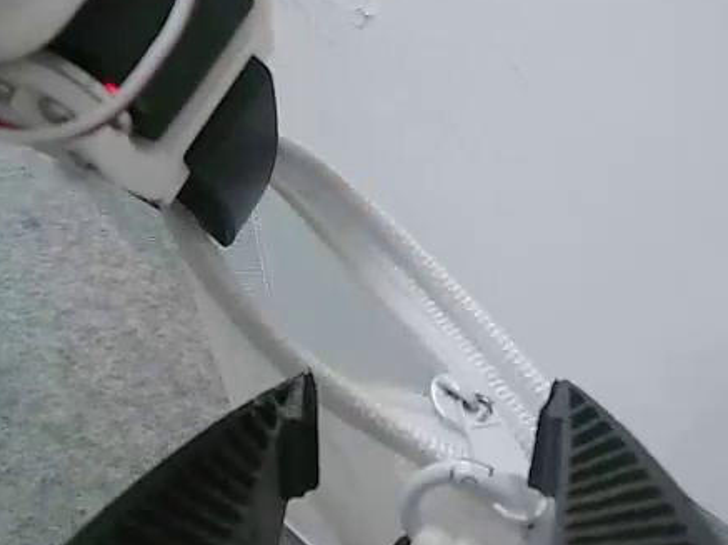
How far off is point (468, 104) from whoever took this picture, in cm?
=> 53.2 cm.
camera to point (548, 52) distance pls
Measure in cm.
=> 48.5 cm.
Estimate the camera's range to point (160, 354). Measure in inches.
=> 16.2 in.
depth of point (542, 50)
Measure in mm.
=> 489 mm.
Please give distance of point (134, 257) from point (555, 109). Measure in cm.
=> 29.0 cm.
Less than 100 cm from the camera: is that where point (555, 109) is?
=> Yes.
